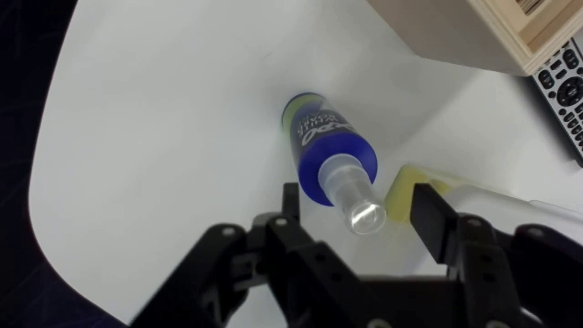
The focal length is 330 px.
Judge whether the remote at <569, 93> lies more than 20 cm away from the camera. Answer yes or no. yes
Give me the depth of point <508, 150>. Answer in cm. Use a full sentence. The distance from the camera to point <508, 150> is 38.0 cm.
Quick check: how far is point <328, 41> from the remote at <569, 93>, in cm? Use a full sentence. Measured in 3D, the distance from point <328, 41> to the remote at <569, 93> is 25.1 cm.
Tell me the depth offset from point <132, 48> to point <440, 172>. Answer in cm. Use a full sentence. Along the optical axis, point <440, 172> is offset behind point <132, 48> by 8.7 cm.
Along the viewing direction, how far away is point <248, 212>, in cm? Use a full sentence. The image puts point <248, 212> at a depth of 37.0 cm.
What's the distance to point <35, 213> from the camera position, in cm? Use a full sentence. The estimated depth of point <35, 213> from the camera is 33.4 cm.
